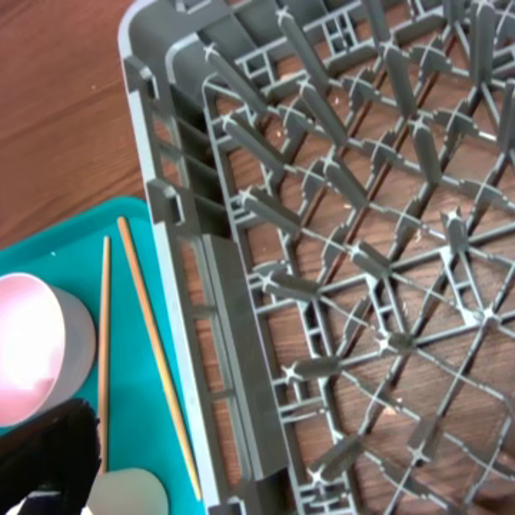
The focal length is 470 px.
With respect to the fingers, the thin wooden chopstick @ (x=122, y=221) is located on the left.
Compared with the fingertips, the pale pink bowl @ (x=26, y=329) sits off to the side by 10.2in left.
Judging by eye, the thin wooden chopstick @ (x=122, y=221) is 16.0in from the camera.
In the pointing direction, the distance still to close between the jaws and the pale pink bowl is 10.6in.
